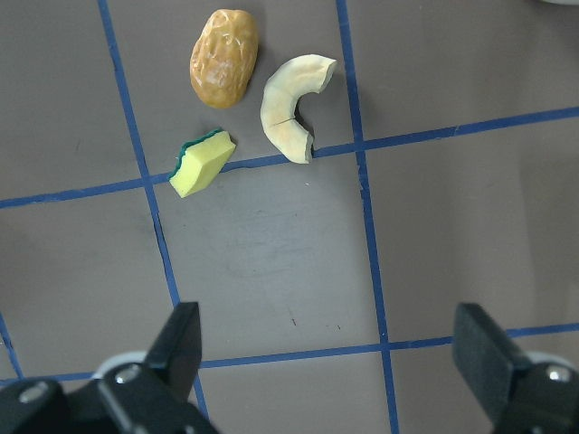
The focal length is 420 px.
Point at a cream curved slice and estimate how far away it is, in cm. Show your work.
Pixel: (306, 74)
Opposite edges: (280, 150), (306, 55)
Size in the image = √((306 − 280)² + (150 − 55)²) = 98 px
Physical size ≈ 9.3 cm
Distance from the camera = focal length × physical size ÷ size in the image = 420 × 9.3 ÷ 98 = 39.9 cm
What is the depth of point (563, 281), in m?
0.45
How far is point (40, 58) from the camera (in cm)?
45.3
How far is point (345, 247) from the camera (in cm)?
46.1
